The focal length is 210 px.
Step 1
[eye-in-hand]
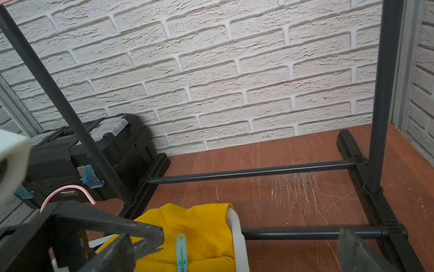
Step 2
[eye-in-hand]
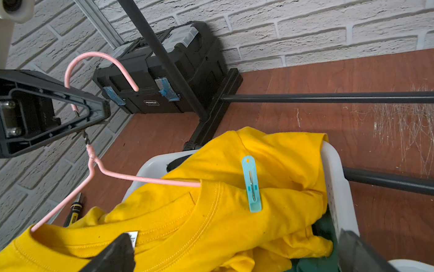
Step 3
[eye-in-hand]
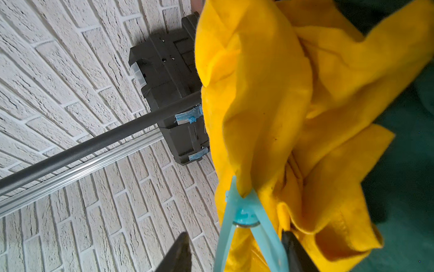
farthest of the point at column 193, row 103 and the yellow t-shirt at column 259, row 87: point at column 193, row 103
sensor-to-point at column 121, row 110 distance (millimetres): 732
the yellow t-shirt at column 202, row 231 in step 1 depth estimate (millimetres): 341
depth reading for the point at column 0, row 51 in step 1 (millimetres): 724
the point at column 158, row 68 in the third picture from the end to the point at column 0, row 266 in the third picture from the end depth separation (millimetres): 483
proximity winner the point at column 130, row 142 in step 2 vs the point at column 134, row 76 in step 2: point at column 134, row 76 in step 2
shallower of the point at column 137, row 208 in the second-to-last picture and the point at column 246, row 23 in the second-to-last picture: point at column 137, row 208 in the second-to-last picture
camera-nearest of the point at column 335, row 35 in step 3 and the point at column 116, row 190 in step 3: point at column 335, row 35 in step 3
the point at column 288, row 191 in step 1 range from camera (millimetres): 487
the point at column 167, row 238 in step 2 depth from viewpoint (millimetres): 232
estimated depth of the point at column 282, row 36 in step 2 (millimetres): 533
